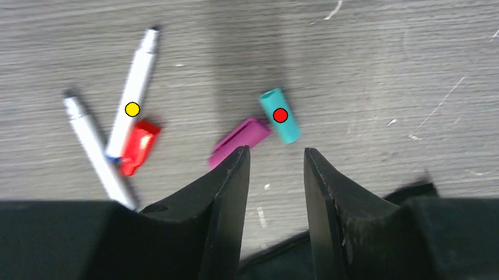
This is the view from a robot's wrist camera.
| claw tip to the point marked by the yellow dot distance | 8 cm |
